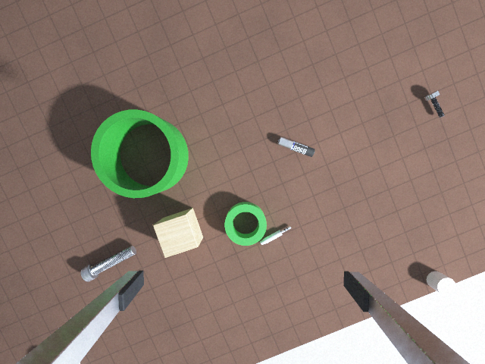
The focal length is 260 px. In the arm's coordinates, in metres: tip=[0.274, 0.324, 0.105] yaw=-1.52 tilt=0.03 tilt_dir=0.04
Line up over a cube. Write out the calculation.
Cube: pixel (178, 233)
Spot straight below the gripper: (243, 211)
Offset right in the picture ≈ -0.072 m
Offset up in the picture ≈ -0.021 m
Picture right, in the arm's axes = (cos(yaw), sin(yaw)) = (cos(-1.52), sin(-1.52)) = (0.051, -0.999)
Picture up, in the arm's axes = (-sin(yaw), cos(yaw)) = (0.999, 0.051)
Move = offset right · picture right + offset up · picture up = -0.072 · (0.051, -0.999) + (-0.021) · (0.999, 0.051) = (-0.025, 0.071) m
Target = tip + move = (0.274, 0.324) + (-0.025, 0.071) = (0.249, 0.395) m
Distance to move = √((-0.025)² + 0.071²) = 0.075 m
Lined up before the move (within 0.02 m)? 0.075 ≥ 0.02, so no
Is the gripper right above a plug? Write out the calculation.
Plug: pixel (273, 236)
Spot straight below the gripper: (243, 211)
Offset right in the picture ≈ 0.037 m
Offset up in the picture ≈ -0.033 m
Picture right, in the arm's axes = (cos(yaw), sin(yaw)) = (cos(-1.52), sin(-1.52)) = (0.051, -0.999)
Picture up, in the arm's axes = (-sin(yaw), cos(yaw)) = (0.999, 0.051)
Move = offset right · picture right + offset up · picture up = 0.037 · (0.051, -0.999) + (-0.033) · (0.999, 0.051) = (-0.031, -0.039) m
Target = tip + move = (0.274, 0.324) + (-0.031, -0.039) = (0.243, 0.285) m
Distance to move = √((-0.031)² + (-0.039)²) = 0.050 m
Lined up (within 0.02 m)? 0.050 ≥ 0.02, so no
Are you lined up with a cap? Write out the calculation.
Cap: pixel (441, 283)
Spot straight below the gripper: (243, 211)
Offset right in the picture ≈ 0.238 m
Offset up in the picture ≈ -0.085 m
Picture right, in the arm's axes = (cos(yaw), sin(yaw)) = (cos(-1.52), sin(-1.52)) = (0.051, -0.999)
Picture up, in the arm's axes = (-sin(yaw), cos(yaw)) = (0.999, 0.051)
Move = offset right · picture right + offset up · picture up = 0.238 · (0.051, -0.999) + (-0.085) · (0.999, 0.051) = (-0.073, -0.242) m
Target = tip + move = (0.274, 0.324) + (-0.073, -0.242) = (0.201, 0.082) m
Distance to move = √((-0.073)² + (-0.242)²) = 0.253 m
Lined up (within 0.02 m)? 0.253 ≥ 0.02, so no
